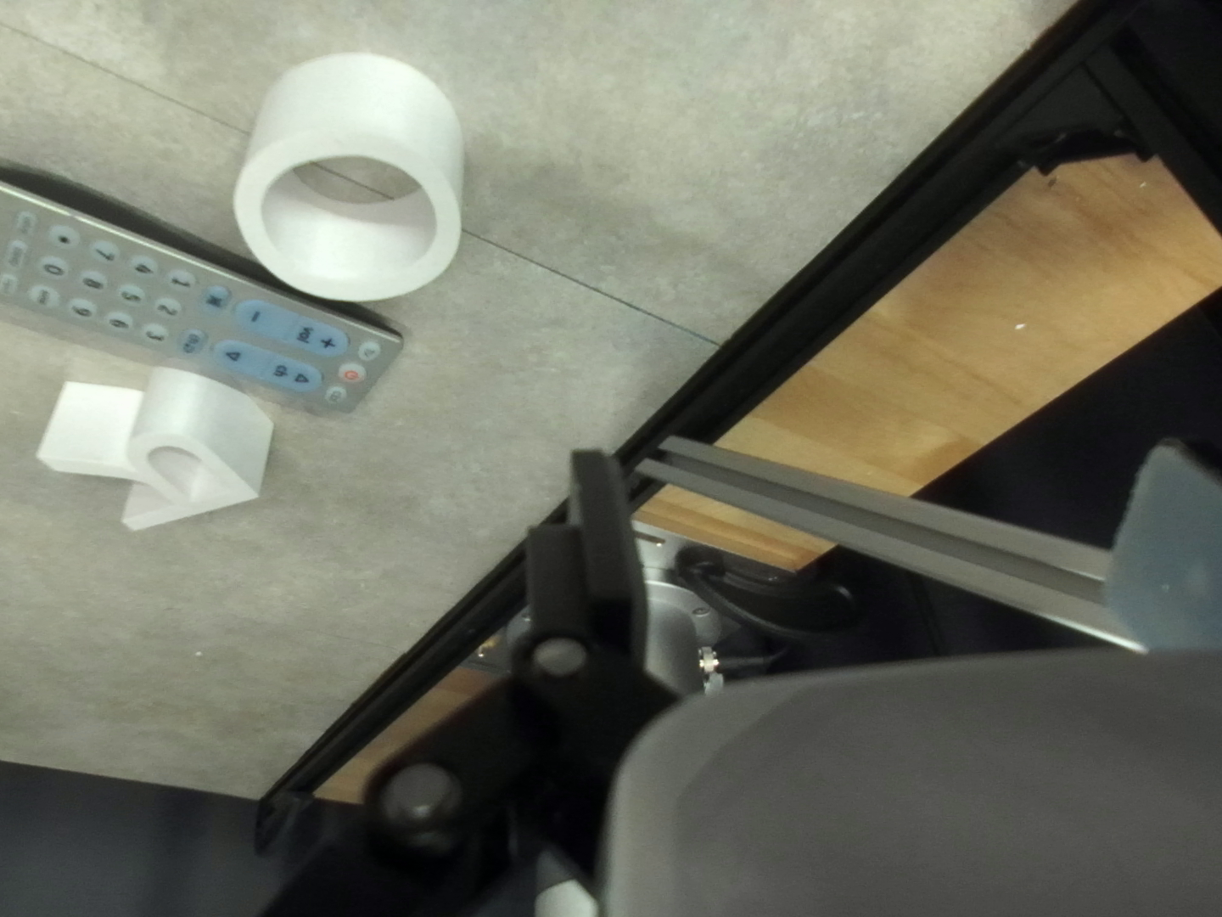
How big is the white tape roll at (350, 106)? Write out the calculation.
Real size ≈ 7.2 cm
Opposite edges: (343, 299), (354, 53)
Apparent size = √((354 - 343)² + (299 - 53)²) = 246 px
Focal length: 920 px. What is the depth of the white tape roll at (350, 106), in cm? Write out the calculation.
Depth = focal length × real size / apparent size = 920 × 7.2 / 246 = 26.9 cm
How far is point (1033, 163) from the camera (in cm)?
28.1
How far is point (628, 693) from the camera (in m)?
0.104
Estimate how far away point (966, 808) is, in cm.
7.3
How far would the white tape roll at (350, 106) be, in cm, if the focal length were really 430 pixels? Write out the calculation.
Depth = focal length × real size / apparent size = 430 × 7.2 / 246 = 12.6 cm
